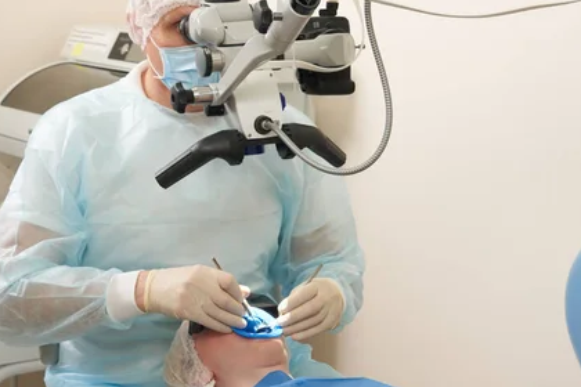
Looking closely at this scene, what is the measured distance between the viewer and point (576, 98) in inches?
76.8

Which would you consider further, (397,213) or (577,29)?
(397,213)

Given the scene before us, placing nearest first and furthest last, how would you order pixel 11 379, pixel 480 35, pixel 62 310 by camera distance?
pixel 62 310 → pixel 480 35 → pixel 11 379

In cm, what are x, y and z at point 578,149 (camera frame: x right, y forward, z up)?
(54, 195, 8)

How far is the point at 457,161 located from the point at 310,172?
0.43 metres

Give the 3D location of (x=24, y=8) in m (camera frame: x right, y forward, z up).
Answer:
(-0.76, 2.98, 0.52)

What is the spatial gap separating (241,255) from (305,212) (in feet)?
0.51

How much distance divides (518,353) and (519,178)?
1.19 feet

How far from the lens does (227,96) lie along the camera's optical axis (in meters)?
1.43

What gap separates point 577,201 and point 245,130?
2.65 feet

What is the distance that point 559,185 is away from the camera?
1997 millimetres

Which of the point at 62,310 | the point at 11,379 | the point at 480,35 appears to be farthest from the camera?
the point at 11,379

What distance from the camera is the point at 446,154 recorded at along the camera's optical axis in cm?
223

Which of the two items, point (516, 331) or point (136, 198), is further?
point (516, 331)

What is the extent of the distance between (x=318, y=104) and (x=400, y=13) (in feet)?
1.26

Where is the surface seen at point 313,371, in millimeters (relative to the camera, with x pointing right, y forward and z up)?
(40, 1824, -310)

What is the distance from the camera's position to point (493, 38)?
2091mm

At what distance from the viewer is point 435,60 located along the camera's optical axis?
87.5 inches

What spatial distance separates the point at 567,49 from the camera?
195cm

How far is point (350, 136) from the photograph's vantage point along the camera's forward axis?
2494mm

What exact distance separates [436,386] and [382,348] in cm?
18

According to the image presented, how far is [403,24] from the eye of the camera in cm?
229

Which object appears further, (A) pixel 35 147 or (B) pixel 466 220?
(B) pixel 466 220
